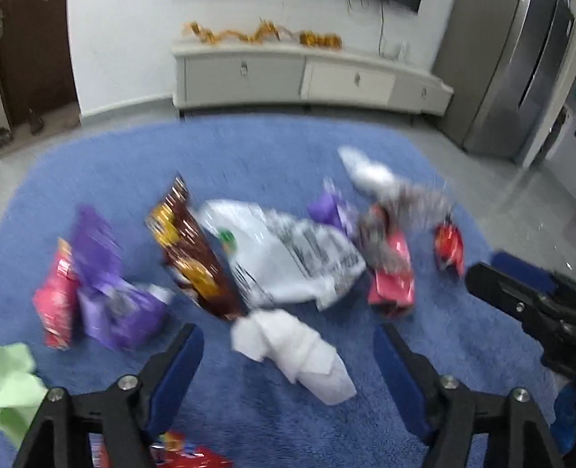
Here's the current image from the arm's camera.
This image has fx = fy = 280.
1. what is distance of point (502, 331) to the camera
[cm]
19.0 cm.
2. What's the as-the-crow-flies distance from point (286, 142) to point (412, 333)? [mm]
259 mm.
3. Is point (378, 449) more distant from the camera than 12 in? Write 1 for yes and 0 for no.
0
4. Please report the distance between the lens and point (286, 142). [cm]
33.0 cm.
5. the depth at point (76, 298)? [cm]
14.4 cm.
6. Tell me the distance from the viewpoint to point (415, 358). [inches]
3.2 in.
